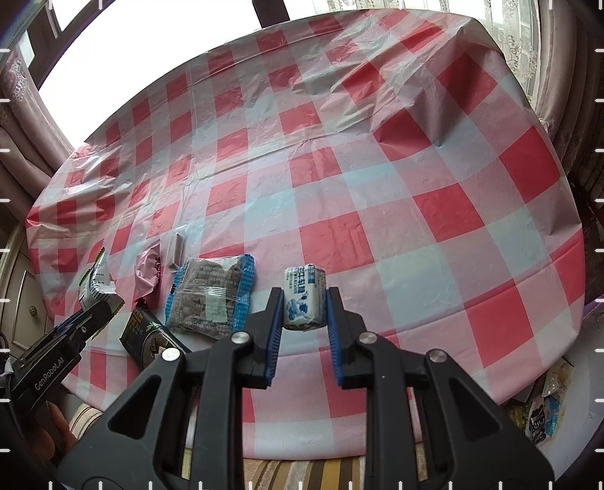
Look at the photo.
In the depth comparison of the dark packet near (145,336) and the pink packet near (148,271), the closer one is the dark packet.
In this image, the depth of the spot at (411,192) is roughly twenty-one centimetres.
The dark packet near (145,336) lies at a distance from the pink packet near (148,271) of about eight centimetres.
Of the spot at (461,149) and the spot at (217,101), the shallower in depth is the spot at (461,149).
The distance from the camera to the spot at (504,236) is fifteen centimetres.
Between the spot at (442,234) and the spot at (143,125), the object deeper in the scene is the spot at (143,125).
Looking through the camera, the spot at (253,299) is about nineteen centimetres away.
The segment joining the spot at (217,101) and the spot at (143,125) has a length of twenty-one centimetres.
